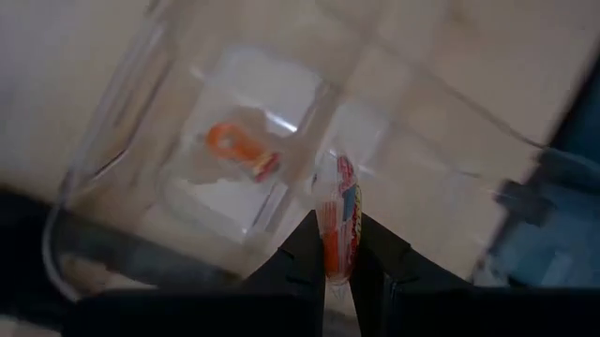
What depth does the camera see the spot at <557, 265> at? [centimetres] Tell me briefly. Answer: Close to 30.4 cm.
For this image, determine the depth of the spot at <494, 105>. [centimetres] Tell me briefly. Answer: Around 26.5 cm.
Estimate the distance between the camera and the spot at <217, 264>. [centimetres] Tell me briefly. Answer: The spot at <217, 264> sits about 24.1 cm away.
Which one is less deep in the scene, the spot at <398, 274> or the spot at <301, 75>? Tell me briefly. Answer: It's the spot at <398, 274>.
